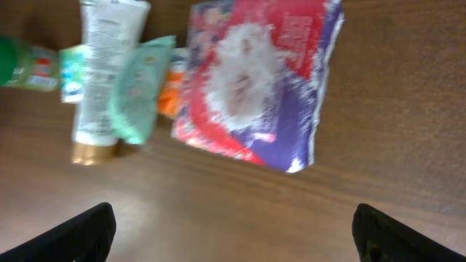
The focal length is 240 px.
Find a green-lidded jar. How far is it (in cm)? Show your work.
Pixel: (30, 66)
Opposite edges: (26, 88), (31, 46)
Span in pixels = √((31 − 26)² + (88 − 46)²) = 42 px
True span ≈ 6.0 cm
Depth = focal length × true span ÷ span in pixels = 240 × 6.0 ÷ 42 = 34.3 cm
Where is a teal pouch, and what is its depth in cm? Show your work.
Pixel: (141, 77)
Opposite edges: (124, 140), (150, 42)
Span in pixels = √((150 − 124)² + (140 − 42)²) = 101 px
True span ≈ 11.4 cm
Depth = focal length × true span ÷ span in pixels = 240 × 11.4 ÷ 101 = 27.1 cm
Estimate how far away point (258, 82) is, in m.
0.182
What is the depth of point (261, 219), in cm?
24.5
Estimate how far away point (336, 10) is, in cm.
17.1
